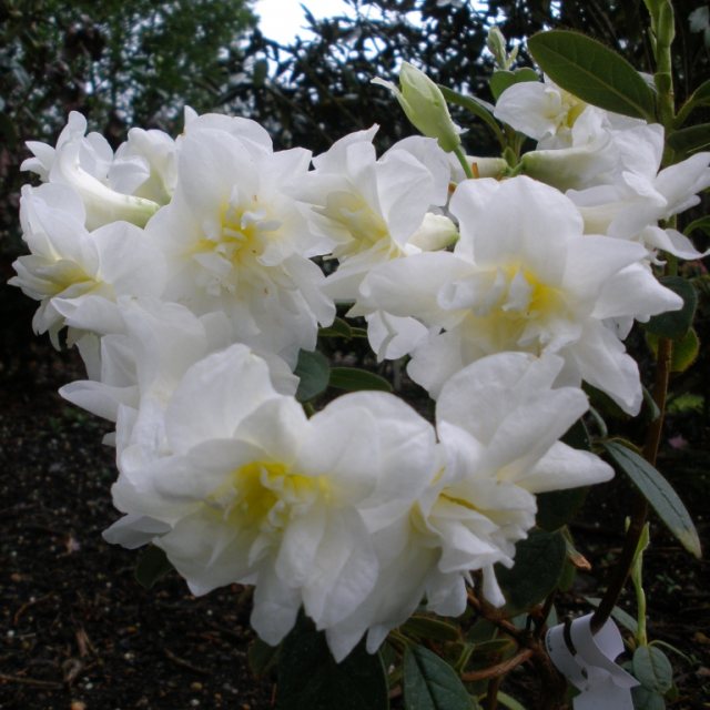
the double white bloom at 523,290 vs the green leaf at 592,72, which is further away The green leaf, it's more distant.
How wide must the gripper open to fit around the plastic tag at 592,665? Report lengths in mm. Looks like 21 millimeters.
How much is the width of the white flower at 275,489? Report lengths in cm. Just about 5.8 centimeters.
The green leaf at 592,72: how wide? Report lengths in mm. It measures about 15 millimeters.
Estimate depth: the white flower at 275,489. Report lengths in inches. 9.4 inches, roughly.
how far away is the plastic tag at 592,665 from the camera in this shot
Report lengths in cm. That's 38.3 centimeters.
